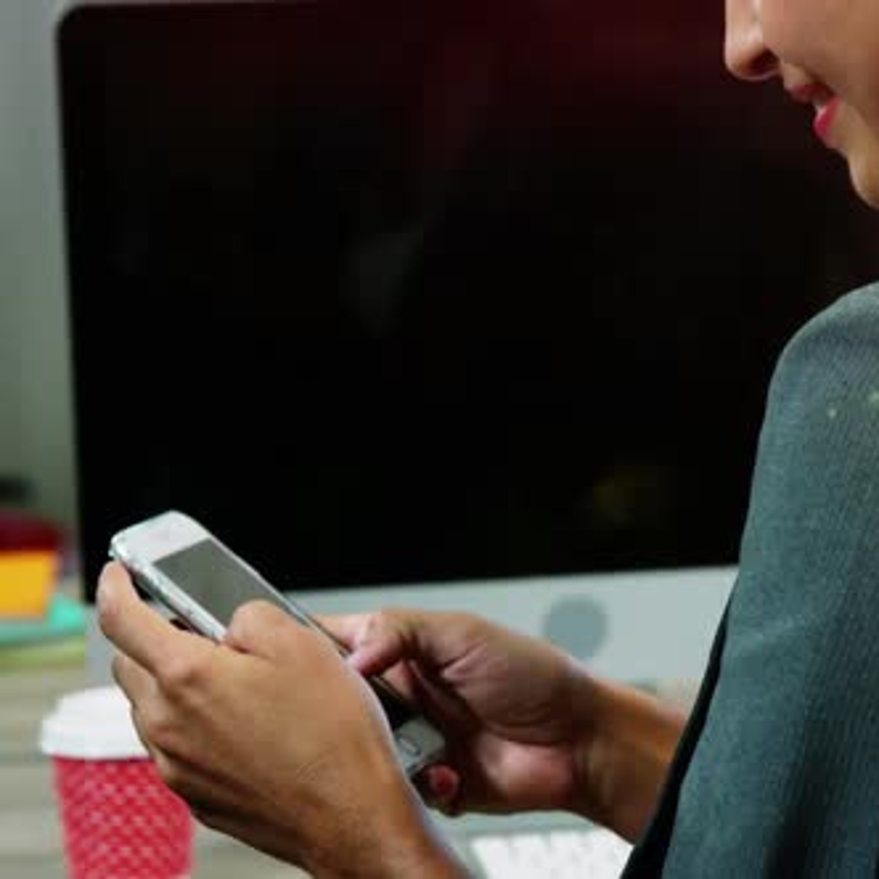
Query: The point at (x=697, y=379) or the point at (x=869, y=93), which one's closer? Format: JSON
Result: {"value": "point at (x=869, y=93)"}
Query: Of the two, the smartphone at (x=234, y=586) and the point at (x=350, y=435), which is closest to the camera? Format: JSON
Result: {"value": "smartphone at (x=234, y=586)"}
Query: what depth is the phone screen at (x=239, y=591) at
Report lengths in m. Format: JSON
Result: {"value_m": 1.08}
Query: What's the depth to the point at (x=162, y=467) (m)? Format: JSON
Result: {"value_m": 1.32}
